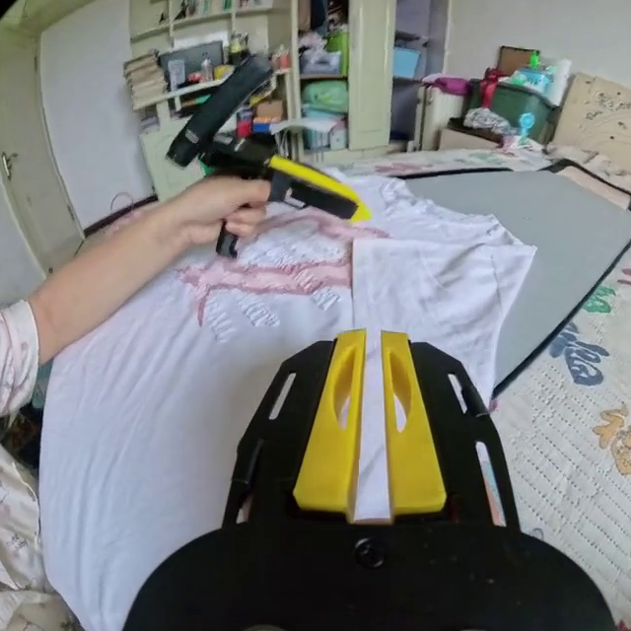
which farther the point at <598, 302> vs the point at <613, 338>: the point at <598, 302>
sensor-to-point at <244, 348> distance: 384 mm
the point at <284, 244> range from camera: 574 mm
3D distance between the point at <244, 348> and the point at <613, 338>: 620 mm
